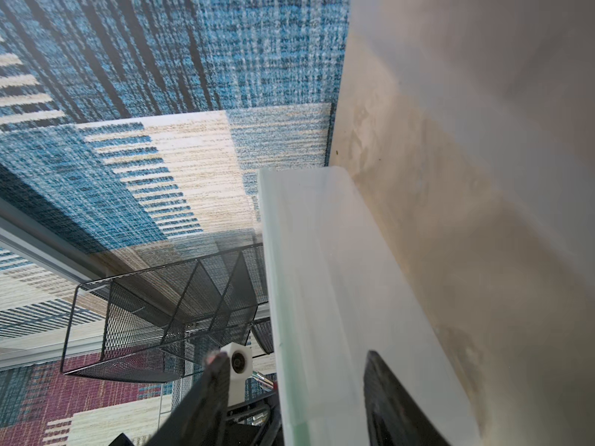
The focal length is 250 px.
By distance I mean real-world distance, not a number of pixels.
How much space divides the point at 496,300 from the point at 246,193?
32.2cm

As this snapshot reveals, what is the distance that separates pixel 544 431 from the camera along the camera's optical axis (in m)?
0.074

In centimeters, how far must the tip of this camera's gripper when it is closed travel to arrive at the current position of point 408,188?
9.2

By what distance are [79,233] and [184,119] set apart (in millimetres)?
261

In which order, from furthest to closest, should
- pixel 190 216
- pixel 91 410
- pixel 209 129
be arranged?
pixel 91 410, pixel 190 216, pixel 209 129

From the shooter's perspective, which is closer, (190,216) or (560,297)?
(560,297)

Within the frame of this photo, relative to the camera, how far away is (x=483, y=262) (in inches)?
3.42

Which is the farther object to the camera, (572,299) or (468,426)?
(468,426)

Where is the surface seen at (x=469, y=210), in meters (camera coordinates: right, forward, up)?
(0.061, 0.090, 0.004)

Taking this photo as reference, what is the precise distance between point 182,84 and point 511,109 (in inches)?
9.74

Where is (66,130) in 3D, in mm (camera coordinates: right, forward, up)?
(-228, 246, 85)

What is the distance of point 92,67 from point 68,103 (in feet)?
0.150

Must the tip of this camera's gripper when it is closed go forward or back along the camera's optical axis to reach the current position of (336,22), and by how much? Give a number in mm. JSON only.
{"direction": "forward", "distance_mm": 111}

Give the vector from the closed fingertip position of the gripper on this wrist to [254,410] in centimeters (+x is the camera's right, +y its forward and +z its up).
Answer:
(-3.3, 9.9, -8.5)

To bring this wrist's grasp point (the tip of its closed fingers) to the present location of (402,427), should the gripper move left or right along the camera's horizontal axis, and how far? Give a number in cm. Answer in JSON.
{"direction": "right", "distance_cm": 2.5}

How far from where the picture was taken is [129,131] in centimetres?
26.0

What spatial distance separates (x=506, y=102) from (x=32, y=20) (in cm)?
28.9

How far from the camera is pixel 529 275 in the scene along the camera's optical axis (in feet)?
0.234

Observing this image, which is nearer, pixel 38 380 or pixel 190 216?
pixel 190 216

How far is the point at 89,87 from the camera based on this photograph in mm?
220

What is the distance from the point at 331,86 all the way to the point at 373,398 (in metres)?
0.247

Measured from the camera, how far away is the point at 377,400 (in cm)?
7.9

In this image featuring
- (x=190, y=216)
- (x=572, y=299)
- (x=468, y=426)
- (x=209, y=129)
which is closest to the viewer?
(x=572, y=299)

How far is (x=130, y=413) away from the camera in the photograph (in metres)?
0.668

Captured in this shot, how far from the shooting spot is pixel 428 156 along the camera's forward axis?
0.107 m

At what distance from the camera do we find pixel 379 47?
0.134 meters

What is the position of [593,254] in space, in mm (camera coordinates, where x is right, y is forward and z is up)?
(66, 56, -6)
